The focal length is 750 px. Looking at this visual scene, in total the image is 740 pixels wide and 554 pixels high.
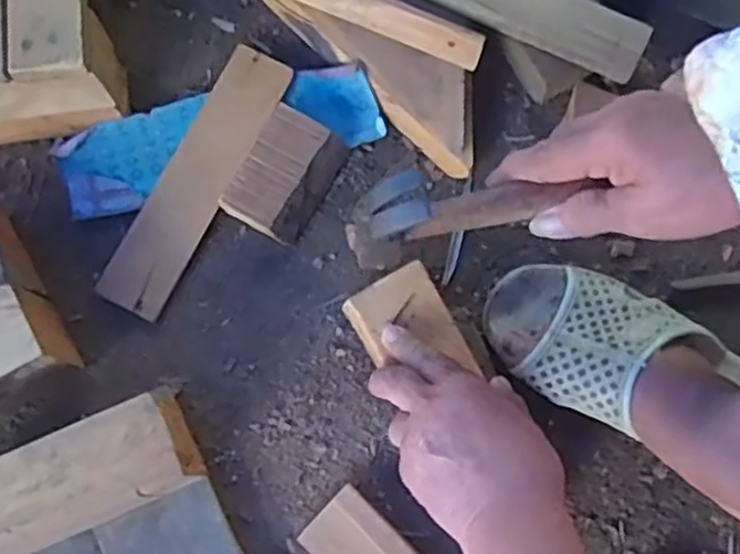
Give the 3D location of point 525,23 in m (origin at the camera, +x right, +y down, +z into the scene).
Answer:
(0.107, -0.175, 0.519)

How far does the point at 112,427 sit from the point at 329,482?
0.153 m

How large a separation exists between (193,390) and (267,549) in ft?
0.383

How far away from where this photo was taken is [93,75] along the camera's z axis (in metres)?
0.474

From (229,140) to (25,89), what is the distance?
0.440 feet

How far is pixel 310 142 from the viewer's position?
52.6cm

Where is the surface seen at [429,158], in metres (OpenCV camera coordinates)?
(0.043, -0.087, 0.548)

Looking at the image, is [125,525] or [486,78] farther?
[486,78]

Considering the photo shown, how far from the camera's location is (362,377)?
20.45 inches

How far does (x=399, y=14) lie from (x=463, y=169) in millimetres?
116

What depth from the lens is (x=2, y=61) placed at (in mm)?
461

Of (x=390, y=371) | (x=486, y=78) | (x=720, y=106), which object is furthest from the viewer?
(x=486, y=78)

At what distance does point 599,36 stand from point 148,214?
332mm

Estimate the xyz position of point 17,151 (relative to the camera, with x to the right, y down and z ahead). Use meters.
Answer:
(-0.261, -0.093, 0.554)

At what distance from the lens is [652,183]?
13.45 inches

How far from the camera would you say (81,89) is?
48.7 cm

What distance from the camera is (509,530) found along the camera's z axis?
0.344m

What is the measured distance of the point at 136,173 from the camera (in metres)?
0.544

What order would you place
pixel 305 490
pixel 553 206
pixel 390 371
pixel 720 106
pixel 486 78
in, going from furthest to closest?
1. pixel 486 78
2. pixel 305 490
3. pixel 390 371
4. pixel 553 206
5. pixel 720 106

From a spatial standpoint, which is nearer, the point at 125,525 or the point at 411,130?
the point at 125,525

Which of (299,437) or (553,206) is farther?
(299,437)

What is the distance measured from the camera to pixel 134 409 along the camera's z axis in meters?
0.429

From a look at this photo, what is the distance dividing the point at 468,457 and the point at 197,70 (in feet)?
1.173
